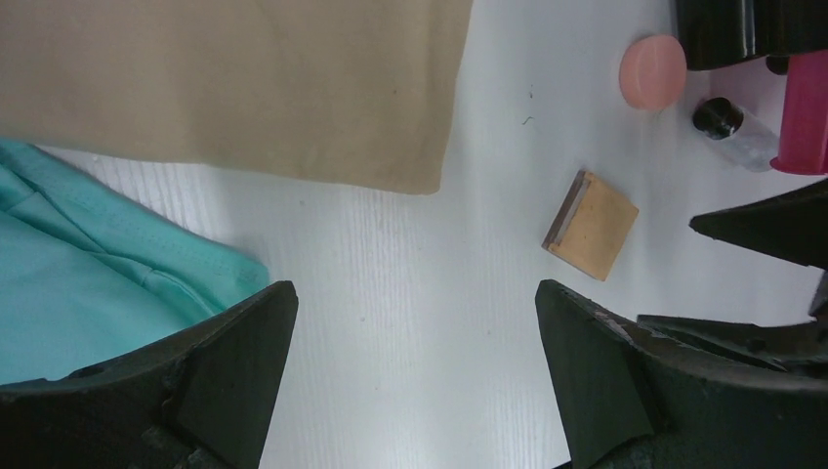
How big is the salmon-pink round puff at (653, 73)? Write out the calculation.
True size ≈ 5.5 cm
Edges: (653, 35), (653, 110)
Apparent size = 110 - 35 = 75 px
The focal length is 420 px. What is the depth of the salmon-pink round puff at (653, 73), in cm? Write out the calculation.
Distance from the camera = focal length × true size / apparent size = 420 × 5.5 / 75 = 30.8 cm
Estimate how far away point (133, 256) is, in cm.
21.7
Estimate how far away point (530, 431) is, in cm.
36.0
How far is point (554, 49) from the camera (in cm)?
29.7
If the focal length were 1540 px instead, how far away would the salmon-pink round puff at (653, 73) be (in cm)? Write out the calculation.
Distance from the camera = focal length × true size / apparent size = 1540 × 5.5 / 75 = 112.9 cm
